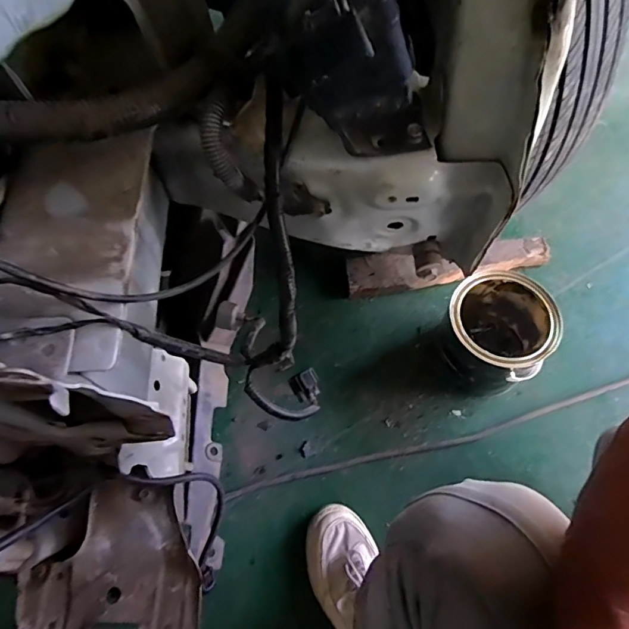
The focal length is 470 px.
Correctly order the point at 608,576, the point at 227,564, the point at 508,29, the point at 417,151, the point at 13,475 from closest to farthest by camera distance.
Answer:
the point at 608,576, the point at 508,29, the point at 417,151, the point at 13,475, the point at 227,564

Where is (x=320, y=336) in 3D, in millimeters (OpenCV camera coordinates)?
(11, 41, 852)

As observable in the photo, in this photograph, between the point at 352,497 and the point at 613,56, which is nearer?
the point at 613,56

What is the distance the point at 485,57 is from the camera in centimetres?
26.9

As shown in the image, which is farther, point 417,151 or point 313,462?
point 313,462

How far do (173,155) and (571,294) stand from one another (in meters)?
0.80

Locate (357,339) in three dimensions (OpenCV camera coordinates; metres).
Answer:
(0.079, 0.047, 0.864)

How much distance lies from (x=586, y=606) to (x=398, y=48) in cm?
26.9

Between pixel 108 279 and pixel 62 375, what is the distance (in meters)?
0.06

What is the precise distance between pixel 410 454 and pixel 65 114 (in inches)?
26.65

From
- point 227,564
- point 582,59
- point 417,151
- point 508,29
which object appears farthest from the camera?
point 227,564

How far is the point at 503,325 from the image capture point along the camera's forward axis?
0.84 meters

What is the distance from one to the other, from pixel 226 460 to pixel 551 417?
0.54 meters

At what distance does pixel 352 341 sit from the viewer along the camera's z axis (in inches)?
33.91

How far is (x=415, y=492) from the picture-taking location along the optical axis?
2.421ft

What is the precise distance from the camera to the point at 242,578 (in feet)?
2.31

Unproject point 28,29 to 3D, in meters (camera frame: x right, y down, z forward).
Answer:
(-0.132, -0.132, 0.216)

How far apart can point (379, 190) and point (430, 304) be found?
594mm

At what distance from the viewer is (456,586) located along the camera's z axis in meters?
0.28

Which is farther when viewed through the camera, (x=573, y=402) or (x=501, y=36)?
(x=573, y=402)

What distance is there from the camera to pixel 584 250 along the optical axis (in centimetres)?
92.7

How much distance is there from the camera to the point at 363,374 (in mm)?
809

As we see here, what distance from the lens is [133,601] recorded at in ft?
1.51
